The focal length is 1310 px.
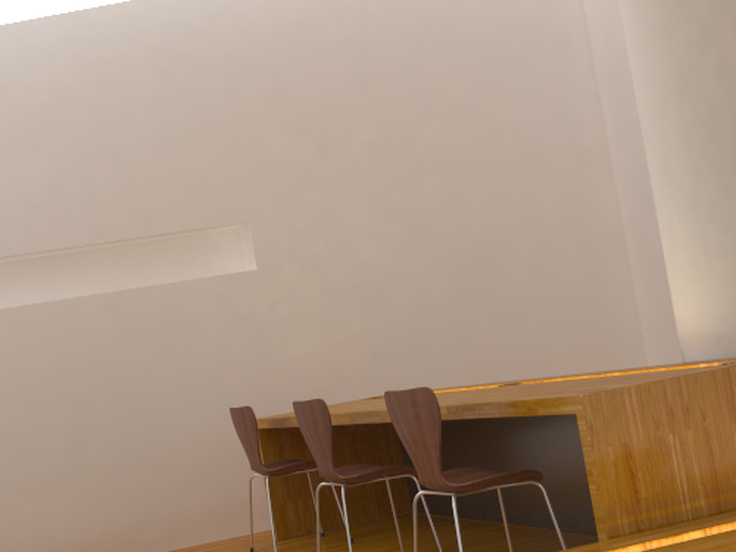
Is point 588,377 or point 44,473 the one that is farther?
point 44,473

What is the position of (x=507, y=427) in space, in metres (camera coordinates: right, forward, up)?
(0.58, 5.49, -0.63)

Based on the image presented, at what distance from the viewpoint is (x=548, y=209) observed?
25.1 ft

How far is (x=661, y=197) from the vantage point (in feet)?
14.4

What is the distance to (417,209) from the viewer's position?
7369 mm

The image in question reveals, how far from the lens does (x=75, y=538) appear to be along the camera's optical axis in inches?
255

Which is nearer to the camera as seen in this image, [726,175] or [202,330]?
[726,175]

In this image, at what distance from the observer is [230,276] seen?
6941mm

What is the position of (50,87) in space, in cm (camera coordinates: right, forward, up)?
(-164, 673, 98)

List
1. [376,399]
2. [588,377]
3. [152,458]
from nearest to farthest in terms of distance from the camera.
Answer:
[588,377]
[376,399]
[152,458]

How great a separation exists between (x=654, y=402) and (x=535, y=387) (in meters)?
0.89

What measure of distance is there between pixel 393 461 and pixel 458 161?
186cm

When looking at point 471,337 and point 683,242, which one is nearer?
point 683,242

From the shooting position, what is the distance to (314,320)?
7.08 meters

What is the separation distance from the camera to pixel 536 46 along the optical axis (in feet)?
25.4

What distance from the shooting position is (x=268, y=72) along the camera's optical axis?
23.5 ft

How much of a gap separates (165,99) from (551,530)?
10.3 feet

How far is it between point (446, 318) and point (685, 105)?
3216mm

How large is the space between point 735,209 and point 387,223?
10.6 feet

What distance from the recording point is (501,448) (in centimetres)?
557

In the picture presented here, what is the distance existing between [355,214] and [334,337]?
0.69 metres

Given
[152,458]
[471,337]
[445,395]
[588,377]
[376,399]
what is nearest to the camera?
[588,377]

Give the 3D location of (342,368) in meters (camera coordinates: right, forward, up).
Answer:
(-0.14, 7.10, -0.50)
